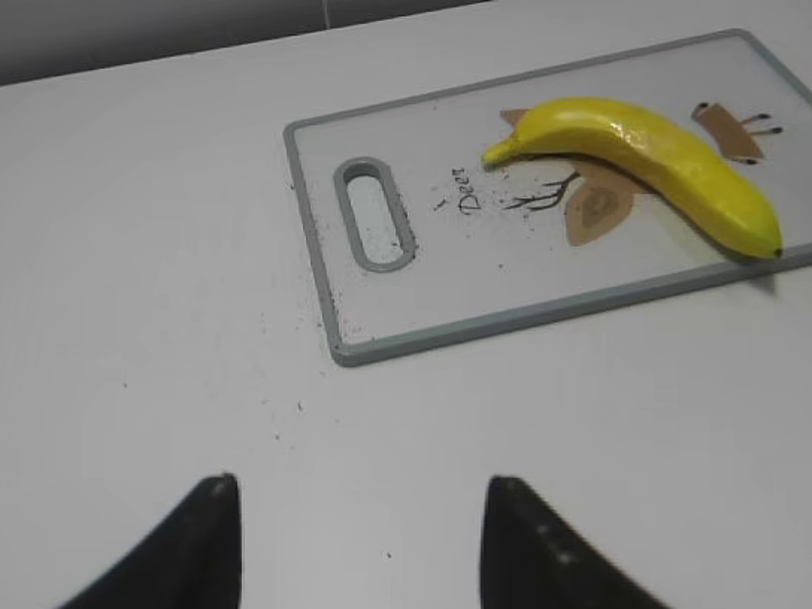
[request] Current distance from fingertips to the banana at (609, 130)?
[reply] 41.2 centimetres
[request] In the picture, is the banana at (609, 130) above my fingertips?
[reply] yes
